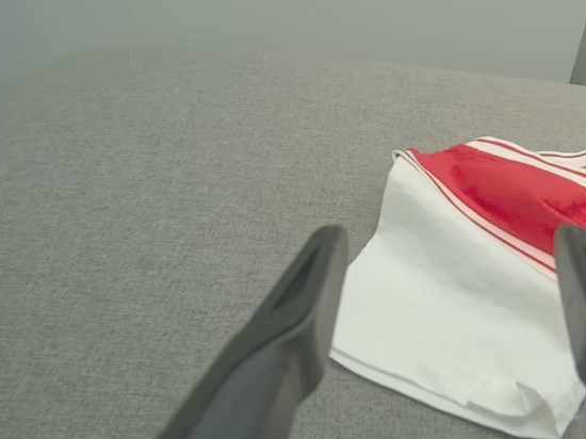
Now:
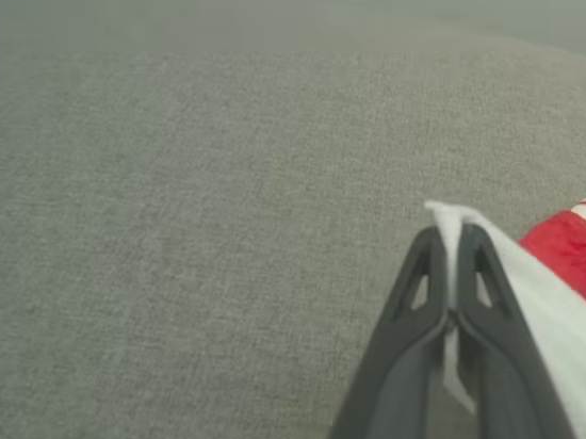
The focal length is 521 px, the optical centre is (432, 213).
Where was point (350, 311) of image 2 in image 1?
[309, 202]
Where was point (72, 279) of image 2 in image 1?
[128, 193]
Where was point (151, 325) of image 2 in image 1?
[181, 211]
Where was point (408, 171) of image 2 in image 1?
[350, 135]
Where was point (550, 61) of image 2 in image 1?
[463, 76]
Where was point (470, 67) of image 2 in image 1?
[399, 81]
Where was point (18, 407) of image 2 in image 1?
[101, 250]
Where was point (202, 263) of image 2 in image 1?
[212, 183]
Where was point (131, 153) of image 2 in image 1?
[159, 133]
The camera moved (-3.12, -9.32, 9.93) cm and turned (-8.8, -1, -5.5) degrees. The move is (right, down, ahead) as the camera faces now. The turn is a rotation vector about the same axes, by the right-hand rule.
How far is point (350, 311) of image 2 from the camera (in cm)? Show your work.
Same point in image 1: (309, 202)
Lens distortion: small
Corrected for the turn = (309, 202) rotated by (8.8, 1, 5.5) degrees = (322, 110)
Parallax in y = 110 - 311 = -201 px
Pixels from centre = 110 - 213 = -103 px
Depth = (focal length × move down - pixels from centre × move ahead) / parallax = (521 × (-9.32) - (-103) × 9.93) / (-201) = (-4855.72 - (-1022.79)) / (-201) = -3832.93 / (-201) = 19.1 cm
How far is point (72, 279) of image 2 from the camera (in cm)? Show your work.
Same point in image 1: (128, 193)
Lens distortion: too large to triangulate
Depth by eye ≈ 18.1 cm
